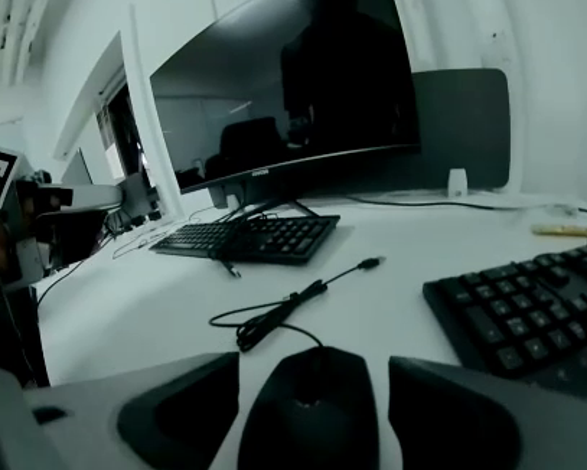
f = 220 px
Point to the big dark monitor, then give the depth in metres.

(293, 74), 0.345 metres

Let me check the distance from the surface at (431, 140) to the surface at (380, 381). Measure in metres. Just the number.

0.445

